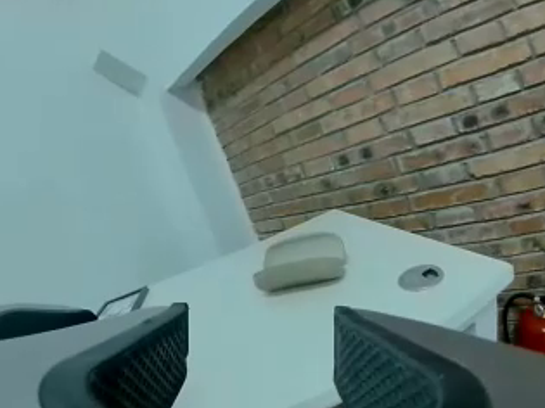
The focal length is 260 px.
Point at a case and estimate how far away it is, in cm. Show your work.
Pixel: (300, 263)
Edges: (257, 270), (344, 252)
Size in pixels = sqrt((344 - 257)^2 + (270 - 252)^2) = 89 px
Actual size: about 15.7 cm
Depth = focal length * actual size / size in pixels = 260 * 15.7 / 89 = 45.9 cm
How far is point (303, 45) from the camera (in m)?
0.762
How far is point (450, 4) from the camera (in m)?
0.468
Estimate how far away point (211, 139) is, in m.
1.128
